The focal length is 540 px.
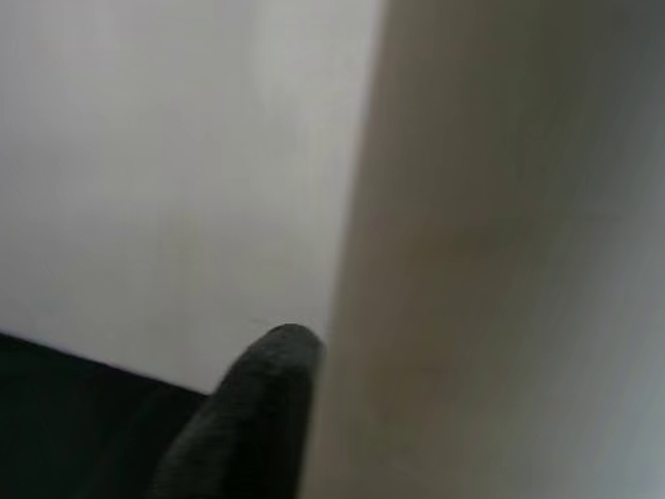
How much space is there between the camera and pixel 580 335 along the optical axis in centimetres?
5.2

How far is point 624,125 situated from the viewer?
0.050 m

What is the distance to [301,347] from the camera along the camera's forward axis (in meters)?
0.085

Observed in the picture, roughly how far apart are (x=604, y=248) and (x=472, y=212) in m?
0.013

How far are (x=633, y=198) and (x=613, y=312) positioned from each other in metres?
0.011

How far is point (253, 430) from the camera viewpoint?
0.220 ft

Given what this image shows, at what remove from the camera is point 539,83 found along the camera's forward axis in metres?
0.054

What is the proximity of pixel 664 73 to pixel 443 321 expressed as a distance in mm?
49

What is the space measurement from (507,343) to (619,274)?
0.49 inches

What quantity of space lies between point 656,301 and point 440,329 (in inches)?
0.85

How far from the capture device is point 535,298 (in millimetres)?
50

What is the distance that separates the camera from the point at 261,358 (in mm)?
81

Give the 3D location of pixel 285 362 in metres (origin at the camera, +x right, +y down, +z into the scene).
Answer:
(-0.007, 0.016, 0.078)

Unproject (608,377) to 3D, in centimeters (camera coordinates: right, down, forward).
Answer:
(2.9, 1.3, 5.4)

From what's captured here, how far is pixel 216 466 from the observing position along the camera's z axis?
0.063m

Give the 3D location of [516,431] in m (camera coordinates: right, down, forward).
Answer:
(0.020, 0.019, 0.056)

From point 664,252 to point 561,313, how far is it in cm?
1.2

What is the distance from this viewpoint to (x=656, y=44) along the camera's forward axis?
71mm
